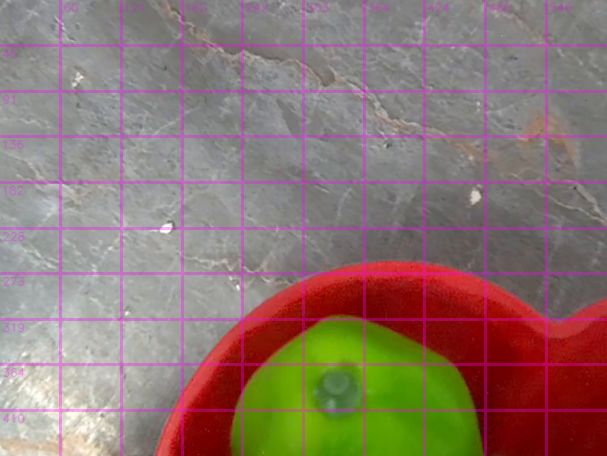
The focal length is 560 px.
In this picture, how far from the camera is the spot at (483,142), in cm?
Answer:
16.9
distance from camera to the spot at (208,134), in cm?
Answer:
16.9
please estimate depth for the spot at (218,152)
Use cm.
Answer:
16.9
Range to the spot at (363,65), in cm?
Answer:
16.9
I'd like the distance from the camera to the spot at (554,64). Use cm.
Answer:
16.9
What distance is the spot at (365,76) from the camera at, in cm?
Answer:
16.9
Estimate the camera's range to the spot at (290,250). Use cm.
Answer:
16.8
